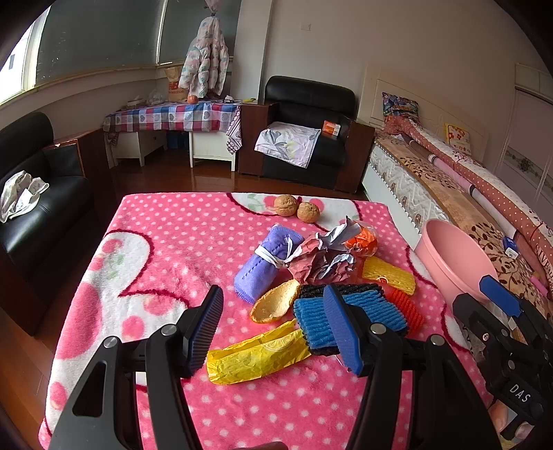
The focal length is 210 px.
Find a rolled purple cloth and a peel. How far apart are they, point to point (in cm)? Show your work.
Rolled purple cloth: pixel (262, 268), depth ~ 22.8 cm
Peel: pixel (274, 305), depth ~ 21.9 cm
Gap in the image plane ~ 4.0 cm
Depth gap = 22.8 - 21.9 = 0.9 cm
Total distance = sqrt(gap in the image plane**2 + depth gap**2) = sqrt(4.0**2 + 0.9**2) = 4.1 cm
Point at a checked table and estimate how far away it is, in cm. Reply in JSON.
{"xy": [172, 118], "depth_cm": 128.2}
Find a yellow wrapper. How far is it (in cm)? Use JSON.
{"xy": [255, 357], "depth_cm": 15.7}
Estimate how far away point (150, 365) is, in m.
0.05
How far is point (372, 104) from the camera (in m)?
1.52
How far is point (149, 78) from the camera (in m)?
1.53
